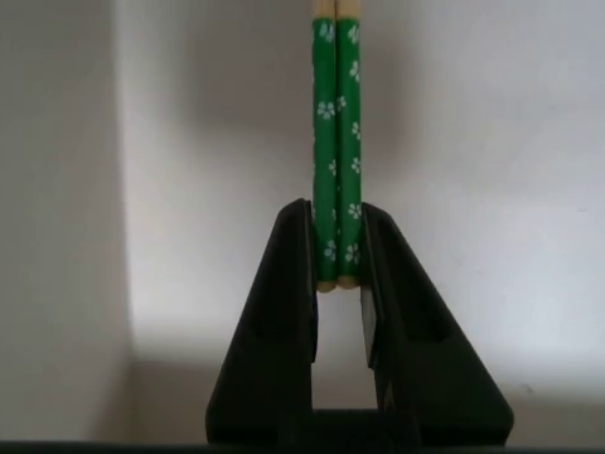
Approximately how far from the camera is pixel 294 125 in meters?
0.193

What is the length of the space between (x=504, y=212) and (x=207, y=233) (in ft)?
0.464

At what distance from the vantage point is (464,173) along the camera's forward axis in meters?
0.192

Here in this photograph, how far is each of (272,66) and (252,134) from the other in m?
0.032

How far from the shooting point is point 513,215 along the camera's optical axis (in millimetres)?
192

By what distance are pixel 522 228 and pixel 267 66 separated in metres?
0.140

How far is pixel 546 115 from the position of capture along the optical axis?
0.606ft

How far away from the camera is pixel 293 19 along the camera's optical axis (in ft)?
0.611

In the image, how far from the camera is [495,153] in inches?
7.49

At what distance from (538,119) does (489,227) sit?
53 millimetres

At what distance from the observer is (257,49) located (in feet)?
0.621

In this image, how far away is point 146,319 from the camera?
21.4cm

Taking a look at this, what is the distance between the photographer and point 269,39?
18.8 cm

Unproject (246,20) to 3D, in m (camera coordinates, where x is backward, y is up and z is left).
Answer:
(-0.187, 0.094, 0.026)

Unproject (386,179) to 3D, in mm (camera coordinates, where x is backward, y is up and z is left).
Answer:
(-194, 22, -39)

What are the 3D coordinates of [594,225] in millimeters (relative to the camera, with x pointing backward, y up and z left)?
(-187, 1, -133)

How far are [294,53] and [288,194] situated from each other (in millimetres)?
65
